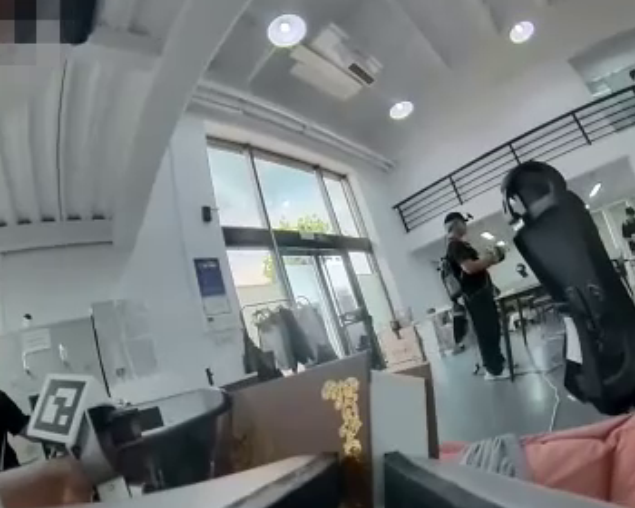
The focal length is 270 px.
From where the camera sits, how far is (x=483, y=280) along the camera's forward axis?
7.349 ft

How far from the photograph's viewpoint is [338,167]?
647.7 centimetres

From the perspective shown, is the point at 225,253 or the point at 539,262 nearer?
the point at 539,262

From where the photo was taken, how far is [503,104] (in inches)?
200.42

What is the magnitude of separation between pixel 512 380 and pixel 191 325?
10.389 feet

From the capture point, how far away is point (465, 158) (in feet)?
19.091

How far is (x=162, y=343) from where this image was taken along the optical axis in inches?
99.16

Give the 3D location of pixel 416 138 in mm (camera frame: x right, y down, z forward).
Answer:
(2389, -2997, 6678)

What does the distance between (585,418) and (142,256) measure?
389.5 centimetres

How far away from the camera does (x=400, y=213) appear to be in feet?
23.608

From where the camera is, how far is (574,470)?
0.718ft

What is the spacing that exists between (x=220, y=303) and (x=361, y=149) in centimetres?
502.1

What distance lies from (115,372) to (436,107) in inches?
301.05

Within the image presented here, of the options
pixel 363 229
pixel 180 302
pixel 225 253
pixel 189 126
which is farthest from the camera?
pixel 363 229

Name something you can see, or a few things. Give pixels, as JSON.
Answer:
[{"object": "pink armchair", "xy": [628, 463]}]

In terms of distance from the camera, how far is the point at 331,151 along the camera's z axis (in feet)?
20.456

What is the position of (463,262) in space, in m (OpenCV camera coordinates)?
(1.304, 0.030, 2.272)

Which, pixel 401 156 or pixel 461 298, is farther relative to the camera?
pixel 401 156
